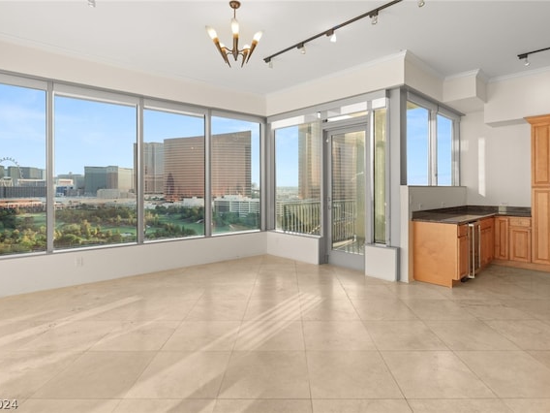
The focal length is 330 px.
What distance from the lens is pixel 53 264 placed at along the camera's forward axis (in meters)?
4.35

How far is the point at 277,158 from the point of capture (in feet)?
22.1

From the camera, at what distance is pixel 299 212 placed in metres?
6.41

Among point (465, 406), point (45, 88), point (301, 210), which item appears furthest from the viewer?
point (301, 210)

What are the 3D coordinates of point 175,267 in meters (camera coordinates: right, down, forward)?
(-1.70, 1.03, 5.52)

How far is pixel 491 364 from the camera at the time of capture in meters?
2.51

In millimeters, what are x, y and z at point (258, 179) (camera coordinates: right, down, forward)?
(-357, -556, 6786)

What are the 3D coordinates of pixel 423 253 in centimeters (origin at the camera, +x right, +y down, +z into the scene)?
(214, 68, 473)

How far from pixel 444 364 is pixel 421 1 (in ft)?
10.4

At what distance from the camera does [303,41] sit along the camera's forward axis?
4155mm

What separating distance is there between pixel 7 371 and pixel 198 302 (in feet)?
5.99

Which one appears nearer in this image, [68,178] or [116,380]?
[116,380]

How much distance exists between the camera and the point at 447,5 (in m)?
3.40

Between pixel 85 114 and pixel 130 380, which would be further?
pixel 85 114

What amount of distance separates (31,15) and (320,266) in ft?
17.1

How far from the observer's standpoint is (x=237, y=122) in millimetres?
6488

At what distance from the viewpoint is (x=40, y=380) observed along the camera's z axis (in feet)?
7.35

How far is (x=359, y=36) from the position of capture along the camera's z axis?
4042mm

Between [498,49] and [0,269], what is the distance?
710cm

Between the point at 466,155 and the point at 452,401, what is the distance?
5.53 m

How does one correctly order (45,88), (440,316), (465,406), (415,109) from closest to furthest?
(465,406) < (440,316) < (45,88) < (415,109)

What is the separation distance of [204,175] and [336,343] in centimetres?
407

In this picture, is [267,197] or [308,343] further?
[267,197]
